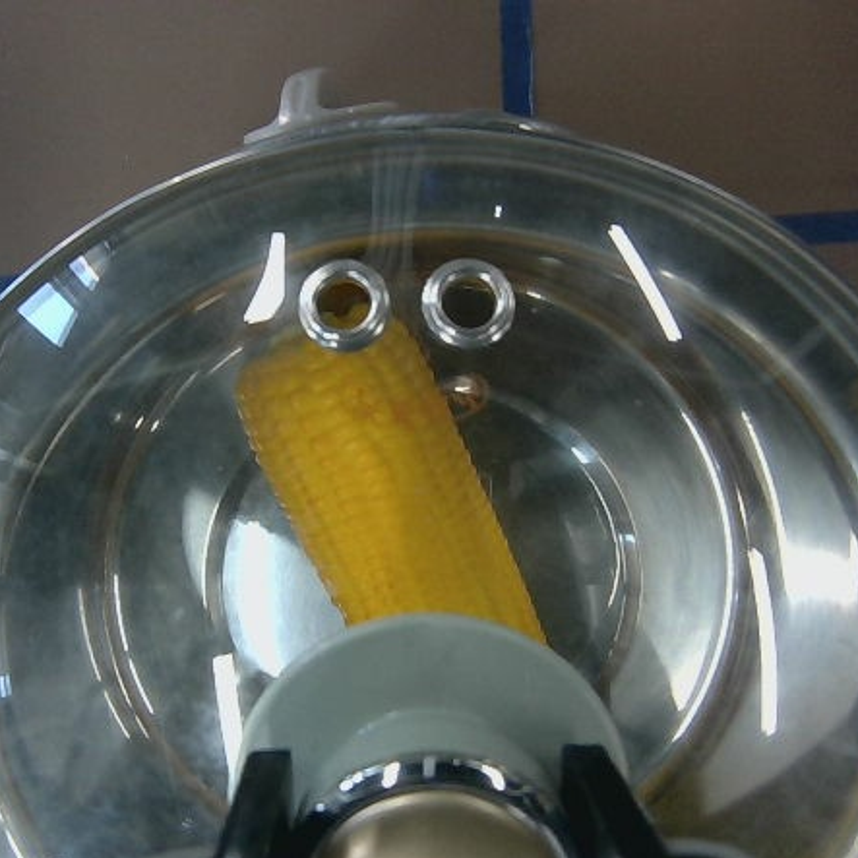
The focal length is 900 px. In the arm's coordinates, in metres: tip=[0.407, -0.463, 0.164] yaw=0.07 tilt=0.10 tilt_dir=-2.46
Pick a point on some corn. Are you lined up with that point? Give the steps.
Corn: pixel (363, 456)
Spot straight below the gripper: (424, 795)
Offset right in the picture ~ -0.015 m
Offset up in the picture ~ 0.052 m
Picture right, in the arm's axes = (cos(yaw), sin(yaw)) = (cos(0.07), sin(0.07)) = (0.998, 0.070)
Picture up, in the arm's axes = (-sin(yaw), cos(yaw)) = (-0.070, 0.998)
Move = offset right * picture right + offset up * picture up = -0.015 * (0.998, 0.070) + 0.052 * (-0.070, 0.998) = (-0.019, 0.051) m
Goal = tip + move = (0.407, -0.463) + (-0.019, 0.051) = (0.388, -0.412) m
Distance to move = sqrt((-0.019)**2 + 0.051**2) = 0.054 m
Lined up (within 0.02 m)? 0.054 >= 0.02, so no
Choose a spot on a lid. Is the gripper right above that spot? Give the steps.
Lid: pixel (721, 469)
Spot straight below the gripper: (424, 795)
Offset right in the picture ~ 0.080 m
Offset up in the picture ~ 0.043 m
Picture right, in the arm's axes = (cos(yaw), sin(yaw)) = (cos(0.07), sin(0.07)) = (0.998, 0.070)
Picture up, in the arm's axes = (-sin(yaw), cos(yaw)) = (-0.070, 0.998)
Move = offset right * picture right + offset up * picture up = 0.080 * (0.998, 0.070) + 0.043 * (-0.070, 0.998) = (0.077, 0.049) m
Goal = tip + move = (0.407, -0.463) + (0.077, 0.049) = (0.484, -0.414) m
Distance to move = sqrt(0.077**2 + 0.049**2) = 0.091 m
Lined up (within 0.02 m)? 0.091 >= 0.02, so no
